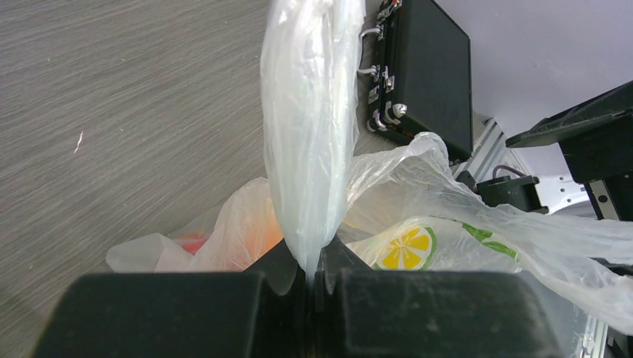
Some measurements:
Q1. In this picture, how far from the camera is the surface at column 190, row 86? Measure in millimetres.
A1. I'd estimate 413 mm.

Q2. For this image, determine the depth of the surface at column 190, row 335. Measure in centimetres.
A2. Its depth is about 3.0 cm.

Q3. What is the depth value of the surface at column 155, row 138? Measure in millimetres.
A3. It's 375 mm away.

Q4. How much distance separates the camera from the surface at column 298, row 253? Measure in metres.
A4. 0.092 m.

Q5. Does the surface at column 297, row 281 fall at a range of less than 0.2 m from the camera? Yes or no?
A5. yes

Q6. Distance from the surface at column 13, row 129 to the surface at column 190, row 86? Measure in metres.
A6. Looks like 0.183 m.

